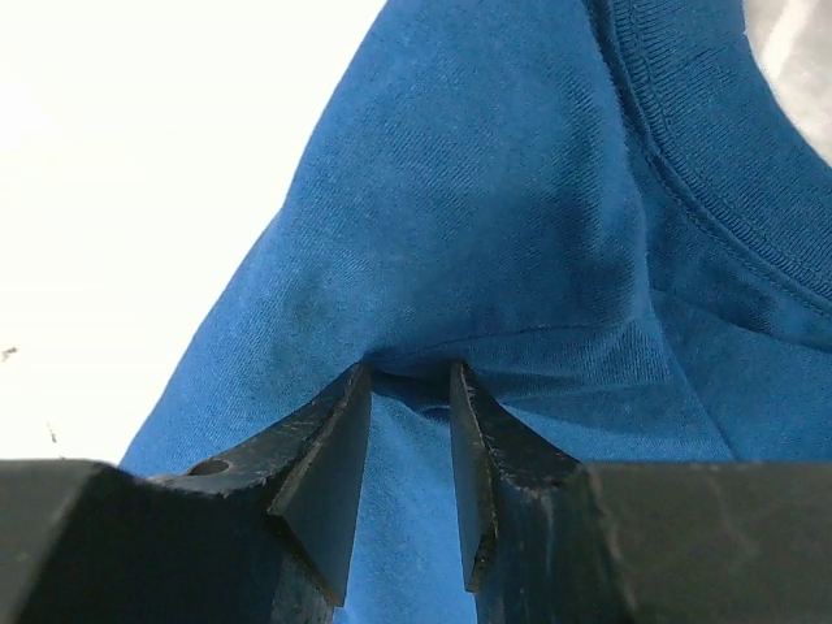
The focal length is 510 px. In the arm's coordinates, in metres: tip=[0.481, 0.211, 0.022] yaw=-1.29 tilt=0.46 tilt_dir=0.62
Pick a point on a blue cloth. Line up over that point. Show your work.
Blue cloth: pixel (564, 195)
Spot straight below the gripper: (408, 372)
Gap right in the picture ≈ 0.038 m
Gap up in the picture ≈ 0.053 m
Picture right, in the arm's axes = (cos(yaw), sin(yaw)) = (cos(-1.29), sin(-1.29)) = (0.277, -0.961)
Picture up, in the arm's axes = (-sin(yaw), cos(yaw)) = (0.961, 0.277)
Move = gap right × picture right + gap up × picture up = 0.038 × (0.277, -0.961) + 0.053 × (0.961, 0.277) = (0.061, -0.022) m
Goal = tip + move = (0.481, 0.211) + (0.061, -0.022) = (0.542, 0.189) m
Distance to move = √(0.061² + (-0.022)²) = 0.065 m
Lined up before moving (within 0.02 m)? 0.065 ≥ 0.02, so no
